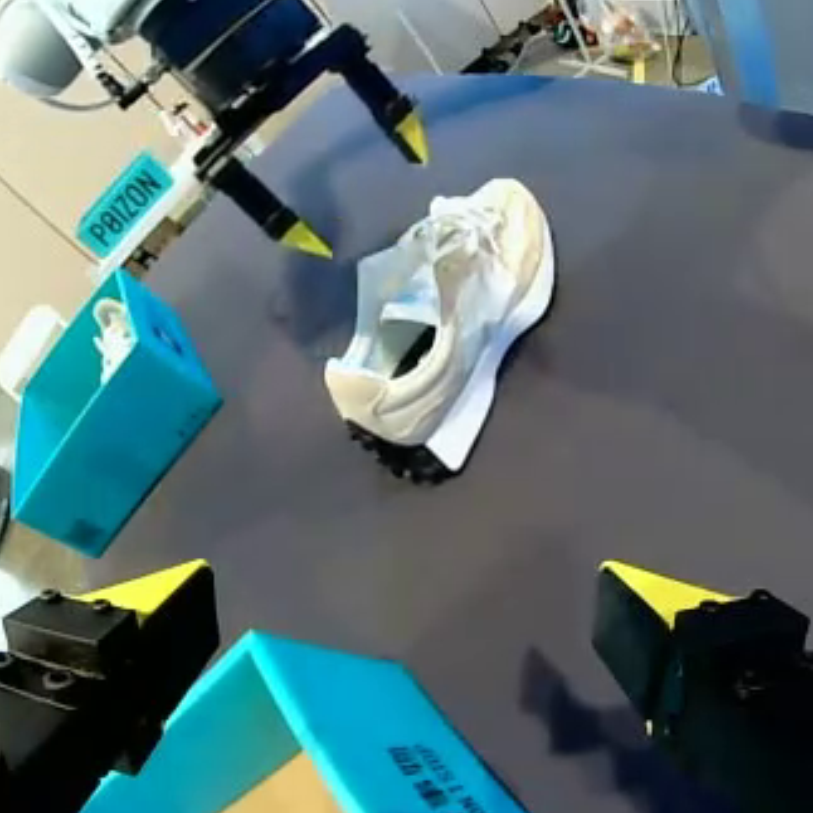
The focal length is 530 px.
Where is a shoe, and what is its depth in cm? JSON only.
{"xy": [459, 288], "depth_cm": 37.9}
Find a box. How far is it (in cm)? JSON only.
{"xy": [96, 444], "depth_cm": 55.4}
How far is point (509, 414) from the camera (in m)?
0.41
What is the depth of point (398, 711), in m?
0.27
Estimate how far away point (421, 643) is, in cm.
34.1
